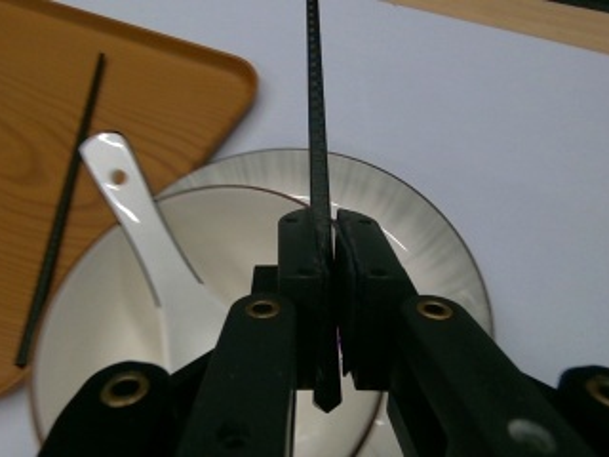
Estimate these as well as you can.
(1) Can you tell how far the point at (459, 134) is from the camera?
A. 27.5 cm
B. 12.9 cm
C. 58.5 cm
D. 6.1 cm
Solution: A
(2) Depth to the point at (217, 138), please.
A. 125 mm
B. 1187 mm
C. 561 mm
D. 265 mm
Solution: D
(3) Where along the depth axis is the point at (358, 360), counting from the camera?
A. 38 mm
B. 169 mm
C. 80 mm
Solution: C
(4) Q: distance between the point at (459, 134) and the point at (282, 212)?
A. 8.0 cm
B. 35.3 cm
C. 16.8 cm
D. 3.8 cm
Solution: C
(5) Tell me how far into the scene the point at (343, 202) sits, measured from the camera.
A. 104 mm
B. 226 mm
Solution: B
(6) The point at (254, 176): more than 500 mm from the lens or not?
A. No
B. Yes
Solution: A
